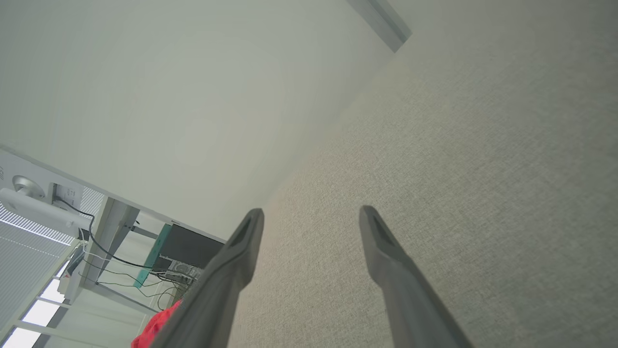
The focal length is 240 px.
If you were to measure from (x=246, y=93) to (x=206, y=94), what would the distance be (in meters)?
0.11

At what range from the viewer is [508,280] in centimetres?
13.3

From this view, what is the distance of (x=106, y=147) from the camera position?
2.281 ft

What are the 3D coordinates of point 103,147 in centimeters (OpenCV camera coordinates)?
(-61.1, -7.7, 69.3)

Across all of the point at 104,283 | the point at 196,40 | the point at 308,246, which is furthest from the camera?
the point at 104,283

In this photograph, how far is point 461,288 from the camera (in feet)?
0.49

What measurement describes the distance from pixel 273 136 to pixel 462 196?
2.077 ft

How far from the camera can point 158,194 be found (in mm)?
806

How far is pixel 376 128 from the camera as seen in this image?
0.31m

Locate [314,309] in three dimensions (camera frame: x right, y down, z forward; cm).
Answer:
(0.6, 13.2, 23.0)

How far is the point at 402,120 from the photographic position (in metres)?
0.28

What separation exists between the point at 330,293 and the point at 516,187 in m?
0.17

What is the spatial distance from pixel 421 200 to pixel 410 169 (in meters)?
0.04

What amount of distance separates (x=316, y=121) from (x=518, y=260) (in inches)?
25.64

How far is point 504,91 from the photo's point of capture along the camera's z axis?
0.19 meters

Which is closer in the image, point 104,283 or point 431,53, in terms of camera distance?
point 431,53

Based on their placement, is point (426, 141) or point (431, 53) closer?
point (426, 141)

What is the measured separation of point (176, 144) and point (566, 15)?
2.686ft

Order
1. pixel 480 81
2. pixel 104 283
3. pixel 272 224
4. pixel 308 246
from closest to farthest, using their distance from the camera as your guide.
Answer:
pixel 480 81 < pixel 308 246 < pixel 272 224 < pixel 104 283

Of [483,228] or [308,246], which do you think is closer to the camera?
[483,228]

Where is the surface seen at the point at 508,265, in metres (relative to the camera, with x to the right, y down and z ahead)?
(0.117, 0.054, 0.136)

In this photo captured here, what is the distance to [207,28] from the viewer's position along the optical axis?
58.0 centimetres

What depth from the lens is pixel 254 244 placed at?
89mm
